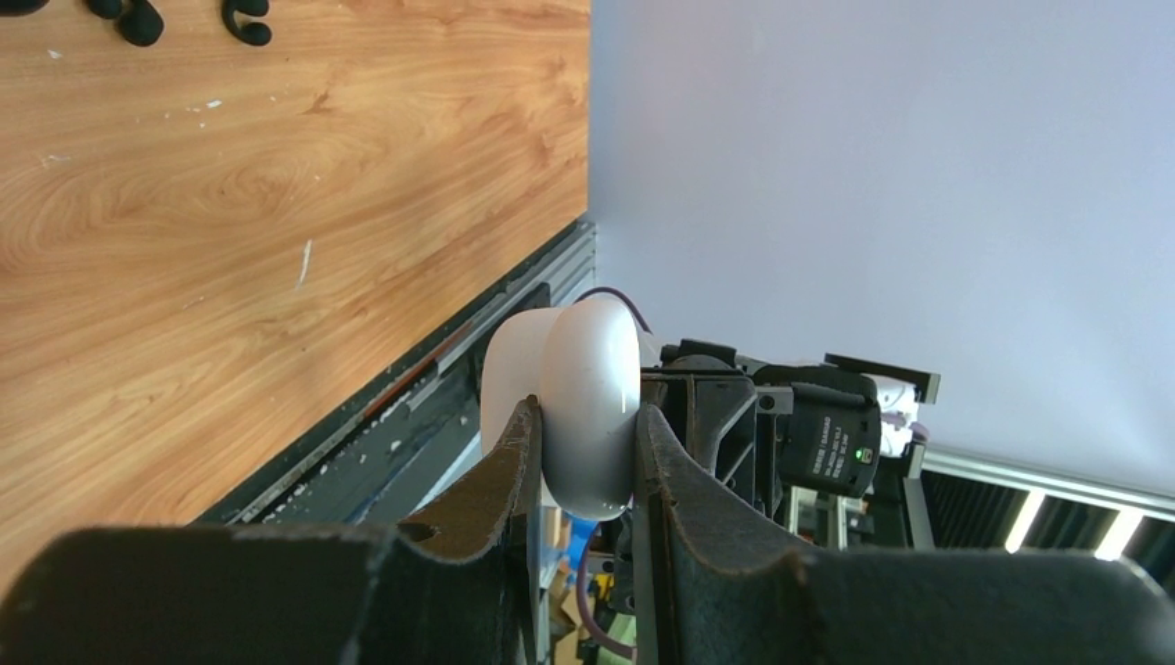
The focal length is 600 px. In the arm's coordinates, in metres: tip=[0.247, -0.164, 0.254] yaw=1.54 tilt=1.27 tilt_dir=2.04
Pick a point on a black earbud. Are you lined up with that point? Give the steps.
Black earbud: pixel (255, 33)
Spot straight below the gripper: (524, 395)
Offset right in the picture ≈ 0.148 m, ignoring height (the point only appears left of the landing spot because of the viewpoint)
Offset up in the picture ≈ 0.095 m
Picture right, in the arm's axes = (cos(yaw), sin(yaw)) = (cos(1.54), sin(1.54)) = (0.031, 1.000)
Picture up, in the arm's axes = (-sin(yaw), cos(yaw)) = (-1.000, 0.031)
Move = offset right · picture right + offset up · picture up = 0.148 · (0.031, 1.000) + 0.095 · (-1.000, 0.031) = (-0.090, 0.151) m
Goal = tip + move = (0.247, -0.164) + (-0.090, 0.151) = (0.157, -0.013) m
Distance to move = √((-0.090)² + 0.151²) = 0.176 m
Lined up (within 0.02 m)? 0.176 ≥ 0.02, so no
